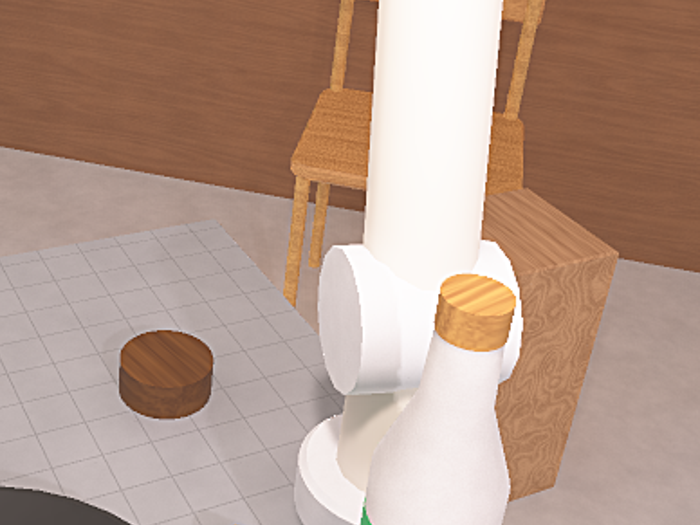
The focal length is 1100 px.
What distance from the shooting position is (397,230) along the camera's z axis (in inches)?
21.81

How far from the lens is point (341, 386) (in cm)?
58.6

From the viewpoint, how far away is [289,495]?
66.7 cm

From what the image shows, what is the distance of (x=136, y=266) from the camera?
2.802 feet

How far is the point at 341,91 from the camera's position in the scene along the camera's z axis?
2.434 m

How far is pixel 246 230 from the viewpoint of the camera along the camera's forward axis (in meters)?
2.777

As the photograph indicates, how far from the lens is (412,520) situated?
1.558 ft

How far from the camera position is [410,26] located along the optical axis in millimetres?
521
